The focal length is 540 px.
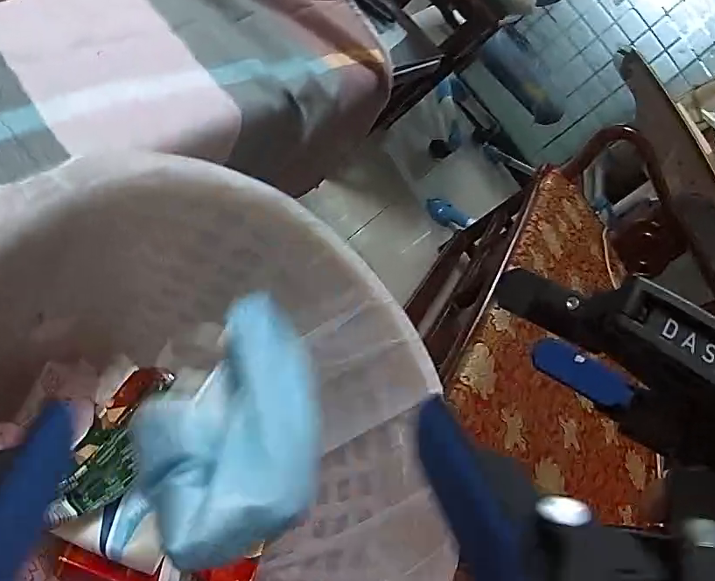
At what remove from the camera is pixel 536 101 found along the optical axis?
1559 mm

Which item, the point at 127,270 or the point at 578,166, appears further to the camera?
the point at 578,166

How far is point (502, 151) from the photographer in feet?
7.26

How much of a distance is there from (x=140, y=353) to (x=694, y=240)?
4.045 feet

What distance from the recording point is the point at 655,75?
1016 millimetres

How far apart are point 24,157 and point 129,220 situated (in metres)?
0.06

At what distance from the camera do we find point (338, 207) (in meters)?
1.20

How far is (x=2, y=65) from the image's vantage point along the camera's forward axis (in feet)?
0.69

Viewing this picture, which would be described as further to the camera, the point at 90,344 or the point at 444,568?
the point at 90,344

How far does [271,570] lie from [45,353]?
20.8 cm

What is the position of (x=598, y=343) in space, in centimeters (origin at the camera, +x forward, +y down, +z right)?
(18.4, 2.0, 9.0)

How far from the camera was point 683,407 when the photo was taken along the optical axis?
0.22 meters

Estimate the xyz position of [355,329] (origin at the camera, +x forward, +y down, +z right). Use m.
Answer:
(0.320, 0.023, -0.001)

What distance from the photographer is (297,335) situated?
0.33 metres

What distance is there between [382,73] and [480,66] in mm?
1914

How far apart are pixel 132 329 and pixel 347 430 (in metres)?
0.16

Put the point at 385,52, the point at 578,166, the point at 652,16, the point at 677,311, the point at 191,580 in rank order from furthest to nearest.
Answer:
1. the point at 652,16
2. the point at 578,166
3. the point at 385,52
4. the point at 191,580
5. the point at 677,311

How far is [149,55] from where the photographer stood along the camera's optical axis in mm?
289

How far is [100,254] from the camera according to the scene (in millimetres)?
256

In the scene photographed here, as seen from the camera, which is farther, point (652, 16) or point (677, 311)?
point (652, 16)

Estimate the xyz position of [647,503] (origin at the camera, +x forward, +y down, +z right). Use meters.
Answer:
(0.740, 0.343, 0.491)

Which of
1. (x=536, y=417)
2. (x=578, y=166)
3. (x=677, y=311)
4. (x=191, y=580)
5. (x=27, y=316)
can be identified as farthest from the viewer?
(x=578, y=166)

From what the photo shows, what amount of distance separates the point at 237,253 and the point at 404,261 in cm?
101.3
